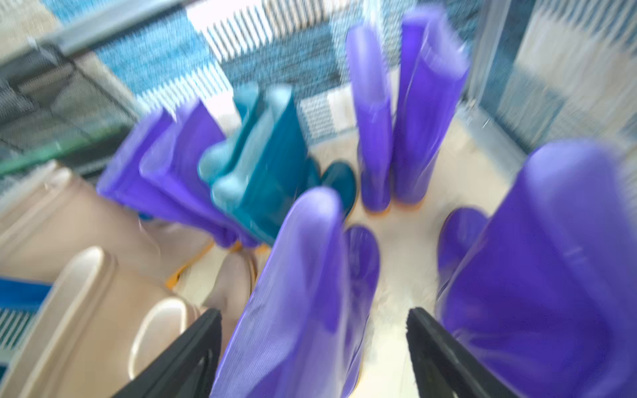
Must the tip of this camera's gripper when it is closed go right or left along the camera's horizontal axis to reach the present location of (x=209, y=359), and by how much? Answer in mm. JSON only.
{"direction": "left", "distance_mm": 41}

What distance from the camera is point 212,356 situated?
0.289 ft

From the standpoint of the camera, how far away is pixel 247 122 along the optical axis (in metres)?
0.279

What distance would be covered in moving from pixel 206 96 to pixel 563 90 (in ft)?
2.281

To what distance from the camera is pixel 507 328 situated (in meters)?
0.163

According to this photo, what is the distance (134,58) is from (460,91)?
1.960 feet

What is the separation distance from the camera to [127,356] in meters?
0.220

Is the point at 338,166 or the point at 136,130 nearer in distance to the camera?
the point at 136,130

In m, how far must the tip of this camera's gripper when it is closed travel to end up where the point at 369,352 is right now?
0.310

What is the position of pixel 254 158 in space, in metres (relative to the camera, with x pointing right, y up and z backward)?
(-0.061, 0.036, -0.226)

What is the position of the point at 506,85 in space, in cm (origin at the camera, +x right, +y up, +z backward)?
(40.9, 22.1, -47.5)

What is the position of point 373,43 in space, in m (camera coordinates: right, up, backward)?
(0.074, 0.180, -0.282)

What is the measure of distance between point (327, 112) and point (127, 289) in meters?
0.528

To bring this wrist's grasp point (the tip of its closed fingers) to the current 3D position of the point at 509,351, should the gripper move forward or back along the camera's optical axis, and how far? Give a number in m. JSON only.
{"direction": "forward", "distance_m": 0.059}

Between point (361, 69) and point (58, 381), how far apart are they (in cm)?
38.5

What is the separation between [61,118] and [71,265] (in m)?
0.539

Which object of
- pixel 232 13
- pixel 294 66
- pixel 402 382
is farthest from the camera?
pixel 294 66

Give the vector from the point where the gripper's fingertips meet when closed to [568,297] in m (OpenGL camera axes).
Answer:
(0.137, -0.001, -0.026)

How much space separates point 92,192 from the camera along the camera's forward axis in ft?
1.168

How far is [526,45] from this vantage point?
1.339 feet

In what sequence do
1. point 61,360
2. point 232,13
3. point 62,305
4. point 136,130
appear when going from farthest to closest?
point 232,13
point 136,130
point 62,305
point 61,360

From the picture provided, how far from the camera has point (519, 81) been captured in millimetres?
443

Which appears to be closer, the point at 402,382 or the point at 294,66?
the point at 402,382

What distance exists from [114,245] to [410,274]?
1.717 feet

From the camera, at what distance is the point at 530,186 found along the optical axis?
0.478 feet

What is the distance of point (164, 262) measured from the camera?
0.483m

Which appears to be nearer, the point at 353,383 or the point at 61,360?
the point at 61,360
